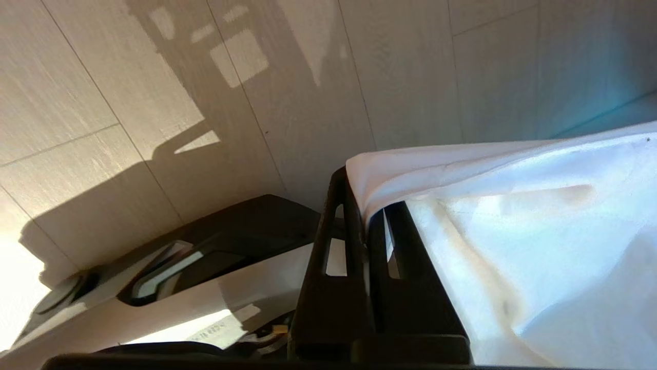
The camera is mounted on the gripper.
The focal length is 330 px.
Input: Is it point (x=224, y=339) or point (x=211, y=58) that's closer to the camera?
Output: point (x=224, y=339)
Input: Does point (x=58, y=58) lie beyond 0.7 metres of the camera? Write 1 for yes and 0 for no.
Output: 0
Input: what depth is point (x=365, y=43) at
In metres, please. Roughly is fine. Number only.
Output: 0.62
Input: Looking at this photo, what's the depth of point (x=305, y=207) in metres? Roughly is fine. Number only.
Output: 0.66
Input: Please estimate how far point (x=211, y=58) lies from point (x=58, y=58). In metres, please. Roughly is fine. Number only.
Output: 0.22
